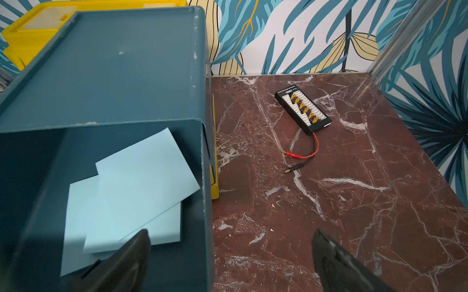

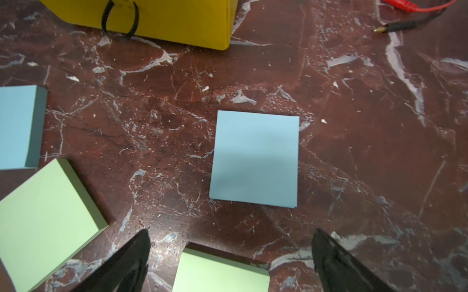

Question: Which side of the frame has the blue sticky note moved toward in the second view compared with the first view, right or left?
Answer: right

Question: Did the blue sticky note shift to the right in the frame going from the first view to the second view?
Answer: yes

